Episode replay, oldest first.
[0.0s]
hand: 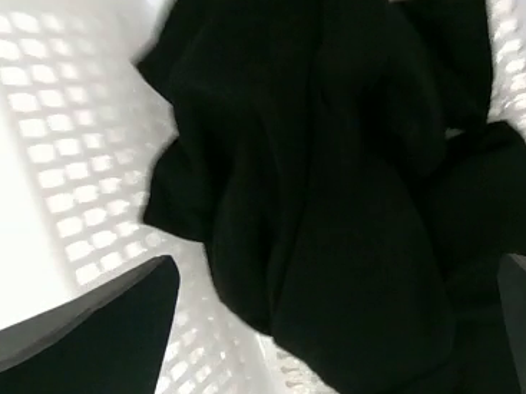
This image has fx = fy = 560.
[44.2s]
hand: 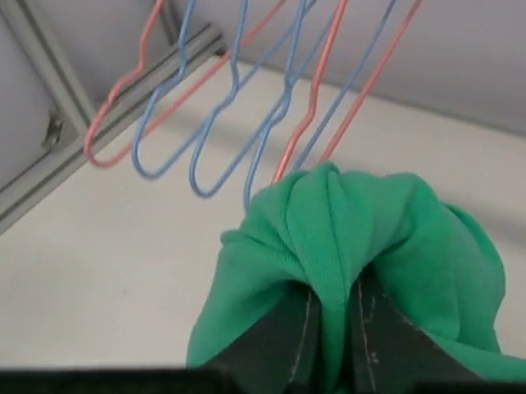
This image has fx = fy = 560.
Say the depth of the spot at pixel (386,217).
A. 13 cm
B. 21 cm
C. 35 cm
A.
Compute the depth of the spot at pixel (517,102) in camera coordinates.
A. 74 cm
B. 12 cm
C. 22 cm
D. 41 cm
A.
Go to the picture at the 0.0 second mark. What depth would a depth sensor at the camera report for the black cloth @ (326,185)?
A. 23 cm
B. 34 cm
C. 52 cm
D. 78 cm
A.
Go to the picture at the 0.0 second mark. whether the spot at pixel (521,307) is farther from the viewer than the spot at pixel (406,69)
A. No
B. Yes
A.
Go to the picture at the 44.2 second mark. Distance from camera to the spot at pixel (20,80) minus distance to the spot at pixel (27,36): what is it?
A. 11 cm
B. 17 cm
A.
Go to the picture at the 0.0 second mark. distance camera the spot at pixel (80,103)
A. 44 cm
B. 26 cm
B.
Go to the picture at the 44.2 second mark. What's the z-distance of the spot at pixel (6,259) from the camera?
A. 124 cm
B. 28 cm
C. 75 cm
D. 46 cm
C.
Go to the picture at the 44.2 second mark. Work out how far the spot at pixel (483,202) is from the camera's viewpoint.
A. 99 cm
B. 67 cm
B.
